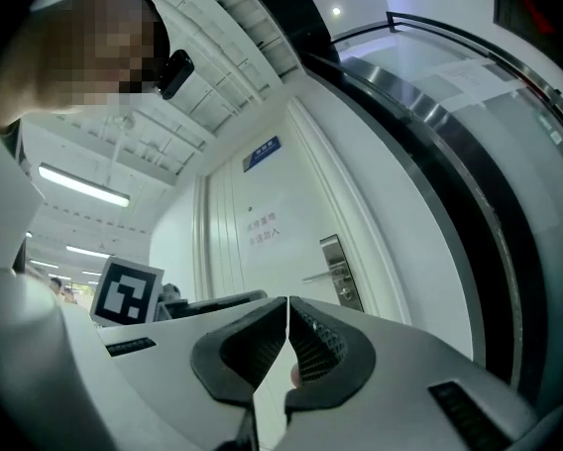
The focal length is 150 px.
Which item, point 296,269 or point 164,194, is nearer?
point 296,269

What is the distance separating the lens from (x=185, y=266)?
0.975 m

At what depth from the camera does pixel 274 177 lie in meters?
0.786

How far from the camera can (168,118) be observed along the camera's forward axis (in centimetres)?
108.6

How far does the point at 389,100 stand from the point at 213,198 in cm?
115.2

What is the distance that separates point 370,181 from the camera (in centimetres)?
48.4

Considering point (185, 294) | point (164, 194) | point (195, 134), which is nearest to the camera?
point (185, 294)

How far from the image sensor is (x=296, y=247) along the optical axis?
60.9cm

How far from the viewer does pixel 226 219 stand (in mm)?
904

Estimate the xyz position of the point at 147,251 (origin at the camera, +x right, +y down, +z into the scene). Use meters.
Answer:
(-3.109, 0.605, 2.762)

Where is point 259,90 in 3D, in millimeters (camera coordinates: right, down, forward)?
(-222, -1333, 1170)

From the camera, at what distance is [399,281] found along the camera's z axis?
35.8cm

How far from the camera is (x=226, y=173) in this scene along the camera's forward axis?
3.459 ft

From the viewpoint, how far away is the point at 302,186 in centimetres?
67.2

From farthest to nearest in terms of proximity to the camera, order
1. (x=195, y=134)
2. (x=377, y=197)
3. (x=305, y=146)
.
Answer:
(x=195, y=134) > (x=305, y=146) > (x=377, y=197)

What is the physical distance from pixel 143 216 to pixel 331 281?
306.5 centimetres

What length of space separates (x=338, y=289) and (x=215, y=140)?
1.646m

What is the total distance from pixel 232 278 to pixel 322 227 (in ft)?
1.748

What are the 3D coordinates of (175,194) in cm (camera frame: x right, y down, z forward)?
(-121.6, -35.2, 149.9)

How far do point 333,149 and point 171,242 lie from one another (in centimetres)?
148.5

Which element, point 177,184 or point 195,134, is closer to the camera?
point 195,134

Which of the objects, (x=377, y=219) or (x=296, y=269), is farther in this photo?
(x=296, y=269)

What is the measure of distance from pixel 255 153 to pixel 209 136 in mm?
832
